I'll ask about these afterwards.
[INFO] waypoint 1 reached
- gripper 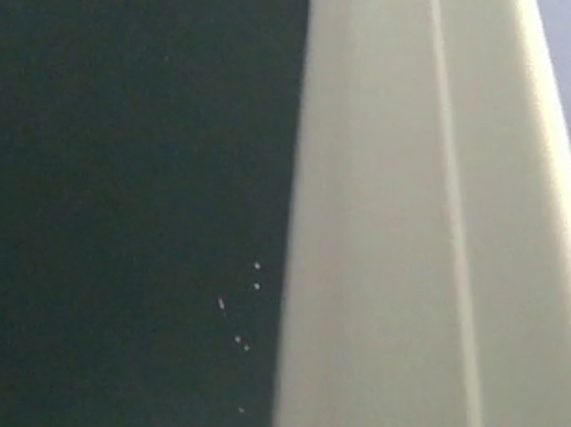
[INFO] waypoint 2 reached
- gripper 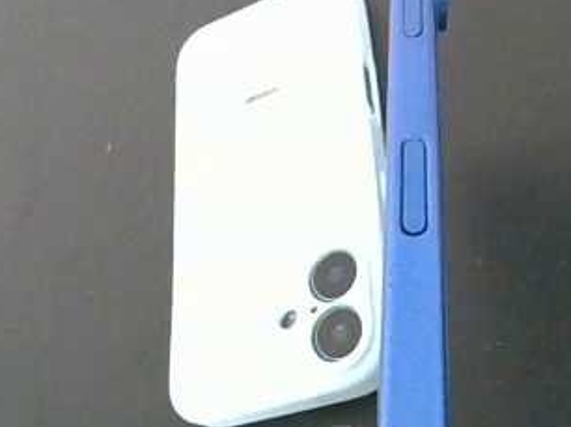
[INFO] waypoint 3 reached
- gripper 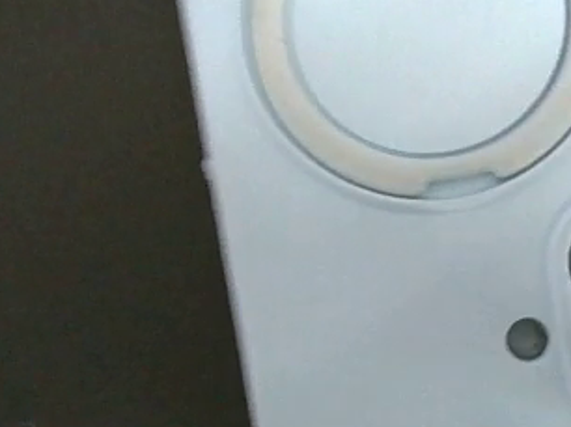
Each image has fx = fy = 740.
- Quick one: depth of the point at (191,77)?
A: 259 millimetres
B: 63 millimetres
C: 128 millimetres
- C
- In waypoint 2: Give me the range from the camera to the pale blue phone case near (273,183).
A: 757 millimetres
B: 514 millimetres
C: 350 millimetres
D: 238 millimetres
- D
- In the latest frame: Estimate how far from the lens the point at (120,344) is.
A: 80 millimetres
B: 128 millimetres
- B
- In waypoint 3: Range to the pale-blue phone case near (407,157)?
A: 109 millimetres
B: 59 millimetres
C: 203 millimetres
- A
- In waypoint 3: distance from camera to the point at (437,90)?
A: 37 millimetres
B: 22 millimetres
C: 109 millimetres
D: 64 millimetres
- C
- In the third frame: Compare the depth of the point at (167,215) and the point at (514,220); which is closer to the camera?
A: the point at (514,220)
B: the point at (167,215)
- A
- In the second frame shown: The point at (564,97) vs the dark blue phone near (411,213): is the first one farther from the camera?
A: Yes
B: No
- A
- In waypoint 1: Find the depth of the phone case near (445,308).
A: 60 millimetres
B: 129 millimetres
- A
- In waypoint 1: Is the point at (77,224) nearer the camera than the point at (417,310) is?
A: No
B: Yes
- A
